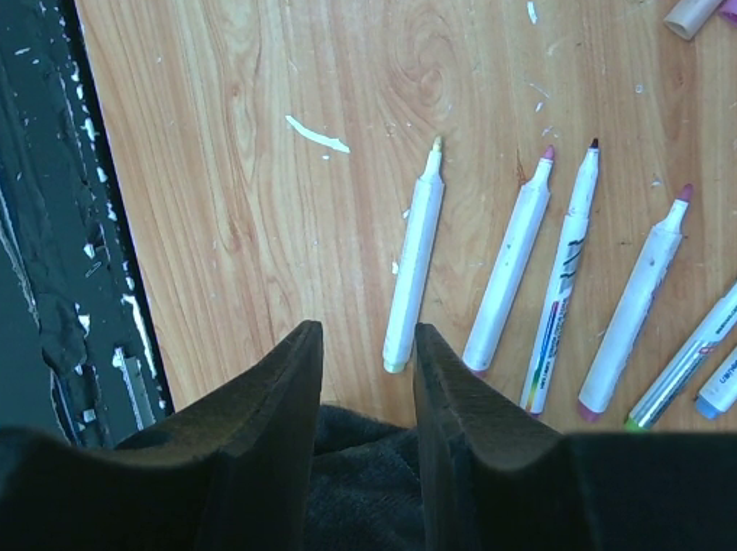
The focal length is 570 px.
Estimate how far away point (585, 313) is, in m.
0.255
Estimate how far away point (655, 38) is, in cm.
22.4
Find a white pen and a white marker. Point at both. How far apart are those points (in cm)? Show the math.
White pen: pixel (429, 187), depth ≈ 25.0 cm
White marker: pixel (663, 239), depth ≈ 23.2 cm
Offset across the image ≈ 9.9 cm
Depth offset = 25.0 − 23.2 = 1.8 cm
Straight-line distance = √(offset across the image² + depth offset²) = √(9.9² + 1.8²) = 10.1 cm
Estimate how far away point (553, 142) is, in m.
0.241
